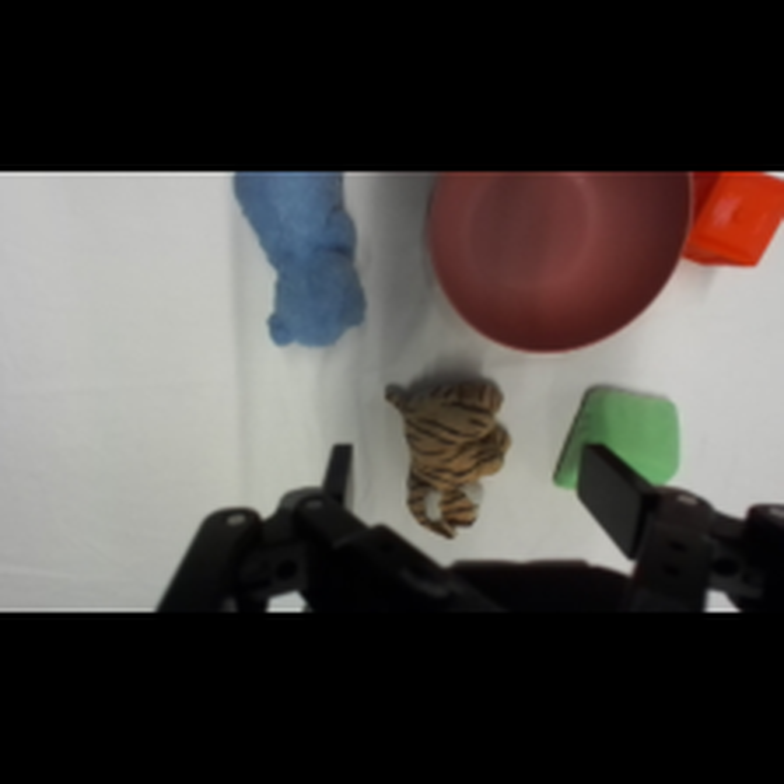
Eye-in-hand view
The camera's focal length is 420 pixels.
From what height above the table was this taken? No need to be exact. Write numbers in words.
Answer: three hundred seventy millimetres
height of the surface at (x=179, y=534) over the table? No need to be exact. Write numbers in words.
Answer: zero millimetres
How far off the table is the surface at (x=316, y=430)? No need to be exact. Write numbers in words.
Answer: zero millimetres
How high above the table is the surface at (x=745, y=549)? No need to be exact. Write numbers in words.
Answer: two hundred seventy-nine millimetres
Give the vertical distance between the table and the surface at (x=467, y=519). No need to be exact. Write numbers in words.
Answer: forty-four millimetres
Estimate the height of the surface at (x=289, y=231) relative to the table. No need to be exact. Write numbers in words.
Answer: fifty-one millimetres
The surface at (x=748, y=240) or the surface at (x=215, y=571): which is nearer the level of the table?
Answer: the surface at (x=748, y=240)
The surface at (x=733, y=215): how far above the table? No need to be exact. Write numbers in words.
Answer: fifty-two millimetres
